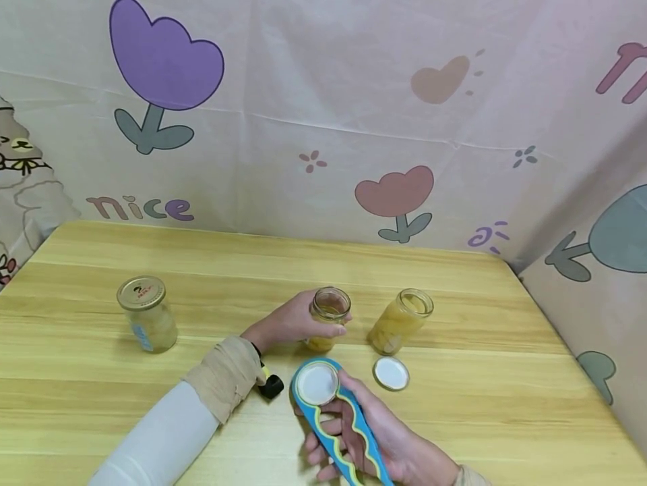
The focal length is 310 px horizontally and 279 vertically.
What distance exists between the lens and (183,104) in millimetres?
436

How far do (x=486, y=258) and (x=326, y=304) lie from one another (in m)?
0.49

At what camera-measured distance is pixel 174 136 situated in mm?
475

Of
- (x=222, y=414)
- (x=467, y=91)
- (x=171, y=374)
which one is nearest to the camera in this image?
(x=222, y=414)

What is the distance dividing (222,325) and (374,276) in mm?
326

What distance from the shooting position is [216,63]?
0.40 meters

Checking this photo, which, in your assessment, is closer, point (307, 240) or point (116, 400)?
point (116, 400)

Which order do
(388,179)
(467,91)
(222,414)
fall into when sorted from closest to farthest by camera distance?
(222,414), (467,91), (388,179)

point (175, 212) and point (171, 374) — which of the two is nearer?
point (171, 374)

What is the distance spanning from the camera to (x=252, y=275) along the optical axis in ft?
1.98

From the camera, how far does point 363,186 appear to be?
23.52 inches

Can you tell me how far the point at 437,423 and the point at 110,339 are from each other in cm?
49.8

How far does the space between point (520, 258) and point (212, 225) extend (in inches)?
27.94

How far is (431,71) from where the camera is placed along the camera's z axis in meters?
0.44

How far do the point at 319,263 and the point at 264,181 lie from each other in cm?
22.2

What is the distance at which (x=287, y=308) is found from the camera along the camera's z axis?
0.46 m

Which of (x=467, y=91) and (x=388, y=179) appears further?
(x=388, y=179)

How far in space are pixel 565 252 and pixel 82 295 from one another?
0.86 metres

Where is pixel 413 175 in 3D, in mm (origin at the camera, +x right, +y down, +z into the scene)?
(164, -138, 595)

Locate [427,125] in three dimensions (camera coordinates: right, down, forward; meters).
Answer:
(0.163, -0.206, 0.513)

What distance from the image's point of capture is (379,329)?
506 millimetres

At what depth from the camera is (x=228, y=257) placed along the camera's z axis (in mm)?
625

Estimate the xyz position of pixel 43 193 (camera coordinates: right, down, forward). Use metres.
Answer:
(-0.513, -0.100, 0.523)
